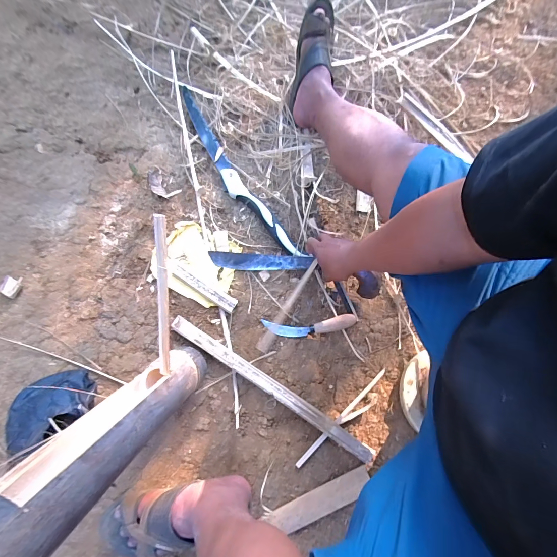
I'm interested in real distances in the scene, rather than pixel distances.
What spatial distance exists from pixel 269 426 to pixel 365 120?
25.88 inches

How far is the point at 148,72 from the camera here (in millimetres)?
853

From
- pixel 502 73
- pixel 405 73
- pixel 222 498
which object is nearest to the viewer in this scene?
pixel 222 498

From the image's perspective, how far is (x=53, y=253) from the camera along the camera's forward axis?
718mm

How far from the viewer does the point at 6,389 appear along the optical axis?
64.9 cm

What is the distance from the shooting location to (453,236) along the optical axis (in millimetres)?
332

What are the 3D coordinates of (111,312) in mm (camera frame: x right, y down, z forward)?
(-374, 76, 685)

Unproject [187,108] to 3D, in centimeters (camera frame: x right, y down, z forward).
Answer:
(-24.0, -45.0, 81.2)

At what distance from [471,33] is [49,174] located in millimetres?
1265

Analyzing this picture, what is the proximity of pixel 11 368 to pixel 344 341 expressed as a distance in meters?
0.726

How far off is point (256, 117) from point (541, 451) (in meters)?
0.860

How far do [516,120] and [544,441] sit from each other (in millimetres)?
1001

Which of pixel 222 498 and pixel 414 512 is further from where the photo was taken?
pixel 222 498

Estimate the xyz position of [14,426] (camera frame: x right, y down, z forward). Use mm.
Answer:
(-493, 276, 573)

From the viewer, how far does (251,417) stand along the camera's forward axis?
0.647m

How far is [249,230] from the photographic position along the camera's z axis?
742 millimetres

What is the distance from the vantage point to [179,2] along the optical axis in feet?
3.108

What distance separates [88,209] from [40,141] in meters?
0.251

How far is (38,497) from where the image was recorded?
10.70 inches

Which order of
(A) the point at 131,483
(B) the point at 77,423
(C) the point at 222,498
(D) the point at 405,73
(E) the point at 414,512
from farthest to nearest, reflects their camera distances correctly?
(D) the point at 405,73, (A) the point at 131,483, (C) the point at 222,498, (B) the point at 77,423, (E) the point at 414,512

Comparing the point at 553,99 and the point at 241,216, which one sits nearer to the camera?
the point at 241,216

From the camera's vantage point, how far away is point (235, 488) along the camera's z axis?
0.548 metres

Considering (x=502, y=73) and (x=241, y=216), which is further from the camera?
(x=502, y=73)
